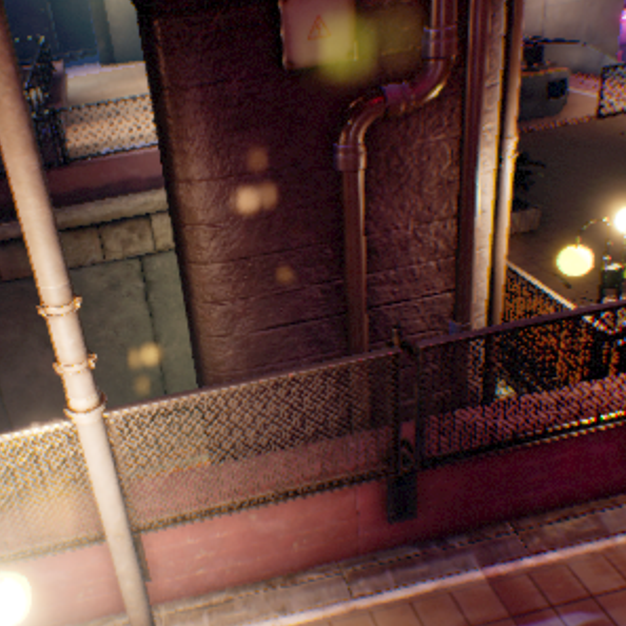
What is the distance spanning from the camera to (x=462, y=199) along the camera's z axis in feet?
20.7

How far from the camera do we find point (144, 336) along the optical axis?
53.6ft

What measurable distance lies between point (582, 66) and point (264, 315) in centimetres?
1819

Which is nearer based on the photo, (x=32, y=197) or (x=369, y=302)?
(x=32, y=197)

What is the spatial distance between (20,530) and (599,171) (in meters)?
12.6

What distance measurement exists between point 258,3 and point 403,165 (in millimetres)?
1963

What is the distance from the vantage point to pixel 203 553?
5687 mm

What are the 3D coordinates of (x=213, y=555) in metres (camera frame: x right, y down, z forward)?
(-0.88, 2.05, 5.74)

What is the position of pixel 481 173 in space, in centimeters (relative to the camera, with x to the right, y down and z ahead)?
(150, -132, 665)

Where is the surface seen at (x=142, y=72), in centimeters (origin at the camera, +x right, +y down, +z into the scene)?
(-805, -1125, 3017)

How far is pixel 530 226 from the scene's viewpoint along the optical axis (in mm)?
11591

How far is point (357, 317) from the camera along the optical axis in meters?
6.50

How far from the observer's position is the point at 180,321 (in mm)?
16490

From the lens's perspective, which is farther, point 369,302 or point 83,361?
point 369,302

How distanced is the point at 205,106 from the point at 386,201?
6.34ft

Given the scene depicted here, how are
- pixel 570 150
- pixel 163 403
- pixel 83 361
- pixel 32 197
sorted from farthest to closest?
1. pixel 570 150
2. pixel 163 403
3. pixel 83 361
4. pixel 32 197

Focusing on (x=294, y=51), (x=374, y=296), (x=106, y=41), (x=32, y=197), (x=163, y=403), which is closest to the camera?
(x=32, y=197)

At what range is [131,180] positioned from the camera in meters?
14.6

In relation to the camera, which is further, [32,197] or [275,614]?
[275,614]

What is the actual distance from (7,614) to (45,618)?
240cm

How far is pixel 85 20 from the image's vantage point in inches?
1729

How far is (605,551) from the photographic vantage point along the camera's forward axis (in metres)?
6.38

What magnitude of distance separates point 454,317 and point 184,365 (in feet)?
37.0
